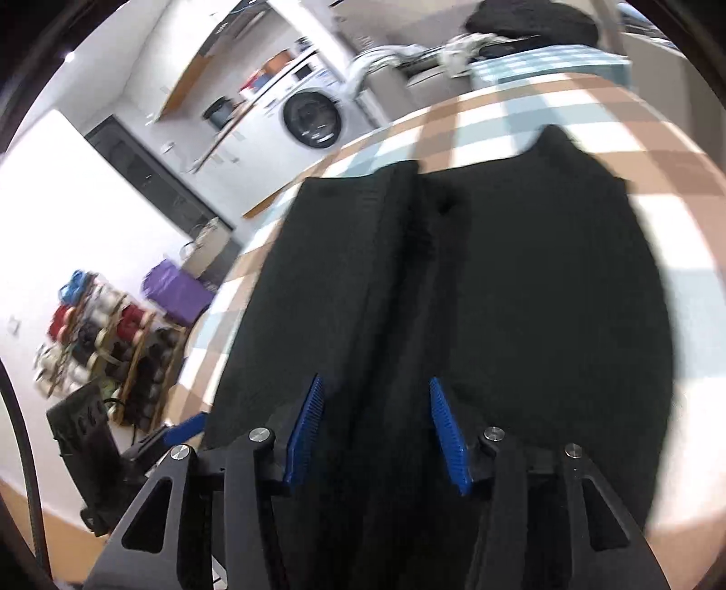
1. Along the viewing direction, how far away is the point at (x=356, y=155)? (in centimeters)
43.2 centimeters
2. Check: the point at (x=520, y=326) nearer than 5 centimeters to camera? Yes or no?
No
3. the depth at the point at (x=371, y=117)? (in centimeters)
145.0 centimeters
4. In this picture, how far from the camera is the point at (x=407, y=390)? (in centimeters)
12.1 centimeters
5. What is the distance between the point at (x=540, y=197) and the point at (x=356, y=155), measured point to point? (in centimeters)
37.6 centimeters
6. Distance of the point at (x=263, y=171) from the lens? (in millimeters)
2111 millimeters
